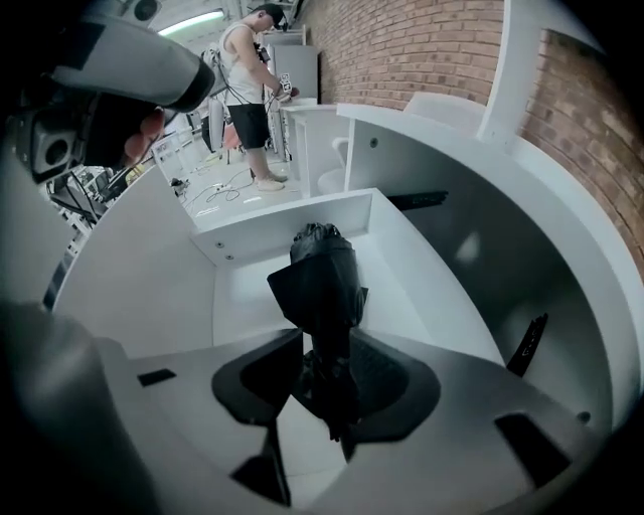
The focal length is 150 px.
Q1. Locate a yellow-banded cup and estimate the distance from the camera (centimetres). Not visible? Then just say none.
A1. none

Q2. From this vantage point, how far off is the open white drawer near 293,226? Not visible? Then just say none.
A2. 22 cm

